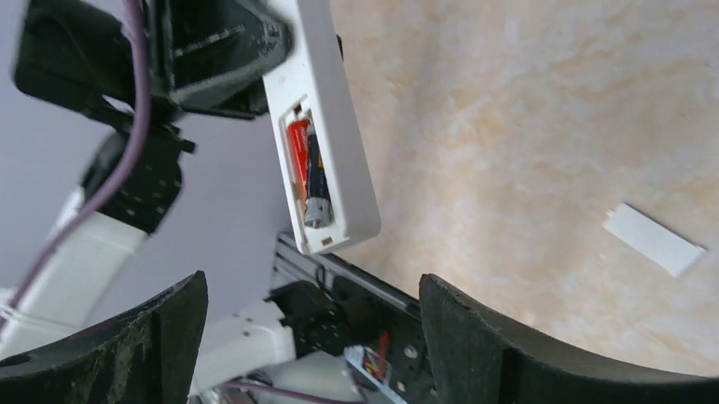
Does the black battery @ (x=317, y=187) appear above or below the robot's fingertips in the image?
above

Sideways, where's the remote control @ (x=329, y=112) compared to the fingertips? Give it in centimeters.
right by 0.6 cm

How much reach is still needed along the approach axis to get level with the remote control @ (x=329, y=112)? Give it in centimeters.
5.6 cm

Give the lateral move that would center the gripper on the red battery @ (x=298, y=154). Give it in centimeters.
left by 0.6 cm

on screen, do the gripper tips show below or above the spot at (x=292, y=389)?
above

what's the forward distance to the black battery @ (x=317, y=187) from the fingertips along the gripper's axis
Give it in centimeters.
3.2 cm

